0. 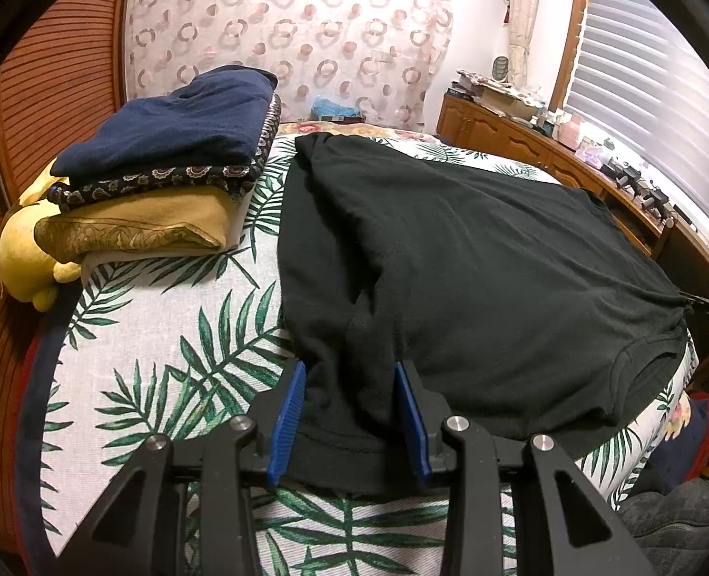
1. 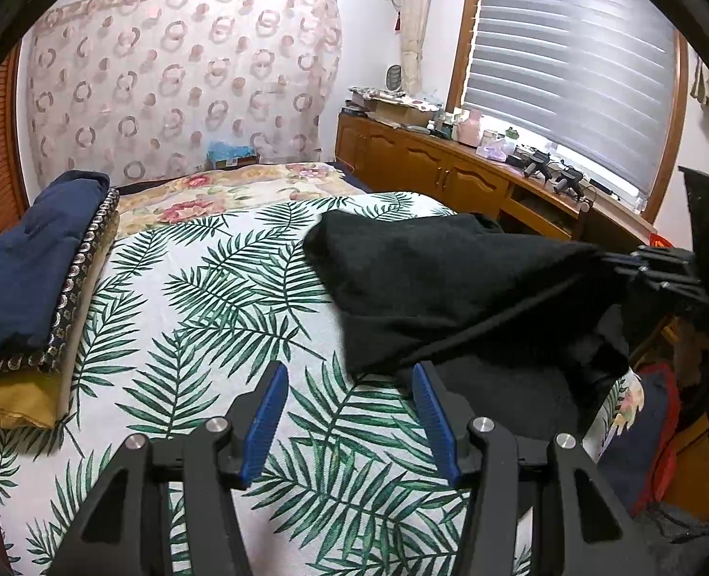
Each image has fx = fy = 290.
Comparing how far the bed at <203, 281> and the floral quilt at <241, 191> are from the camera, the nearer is the bed.
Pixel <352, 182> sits 135.5 centimeters from the camera.
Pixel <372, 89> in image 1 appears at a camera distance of 183.0 centimeters.
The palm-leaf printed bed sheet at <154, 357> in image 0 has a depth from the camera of 11.6 centimeters.
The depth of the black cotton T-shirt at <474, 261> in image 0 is 18.3 centimeters.
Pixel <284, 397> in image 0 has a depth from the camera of 8.9 centimeters.
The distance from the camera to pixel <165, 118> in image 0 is 17.2 centimeters.
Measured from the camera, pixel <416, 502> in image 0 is 9.1 centimeters away.
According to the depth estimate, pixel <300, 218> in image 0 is 20.3 centimeters from the camera.
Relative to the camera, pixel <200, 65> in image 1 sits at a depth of 127.1 centimeters.
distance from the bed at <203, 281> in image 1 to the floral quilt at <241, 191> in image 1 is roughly 100.2 centimeters
